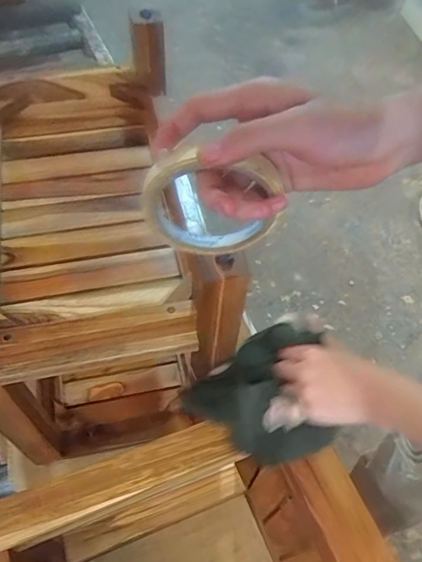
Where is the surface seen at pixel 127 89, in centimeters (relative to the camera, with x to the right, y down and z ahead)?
(-13.9, -31.2, 76.7)

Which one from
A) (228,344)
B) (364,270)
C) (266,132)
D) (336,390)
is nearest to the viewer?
(266,132)

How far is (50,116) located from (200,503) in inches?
26.52

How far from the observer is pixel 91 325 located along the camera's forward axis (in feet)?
1.480

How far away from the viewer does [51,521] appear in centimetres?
40.6

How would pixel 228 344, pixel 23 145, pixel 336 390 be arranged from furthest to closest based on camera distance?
pixel 23 145
pixel 228 344
pixel 336 390

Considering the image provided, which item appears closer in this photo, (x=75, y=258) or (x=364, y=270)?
(x=75, y=258)

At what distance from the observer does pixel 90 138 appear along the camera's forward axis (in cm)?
72.0

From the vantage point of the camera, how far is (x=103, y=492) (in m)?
0.425

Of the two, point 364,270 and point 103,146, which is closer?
point 103,146

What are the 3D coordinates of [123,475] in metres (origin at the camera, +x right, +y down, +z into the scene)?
(-0.089, 0.198, 0.434)

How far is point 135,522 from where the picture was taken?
639mm

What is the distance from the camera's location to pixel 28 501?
1.360 ft

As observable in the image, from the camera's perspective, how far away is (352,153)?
10.18 inches

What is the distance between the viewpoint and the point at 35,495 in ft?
1.370

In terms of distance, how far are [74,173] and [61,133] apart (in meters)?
0.112

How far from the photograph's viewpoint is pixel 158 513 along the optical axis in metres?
0.651

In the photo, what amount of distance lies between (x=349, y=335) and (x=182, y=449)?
994mm

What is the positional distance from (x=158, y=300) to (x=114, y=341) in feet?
0.292

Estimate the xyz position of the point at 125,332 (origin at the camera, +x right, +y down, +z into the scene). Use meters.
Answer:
(-0.089, 0.055, 0.461)

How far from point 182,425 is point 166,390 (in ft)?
0.291

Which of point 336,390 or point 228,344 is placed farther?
point 228,344

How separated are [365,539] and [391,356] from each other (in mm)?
953
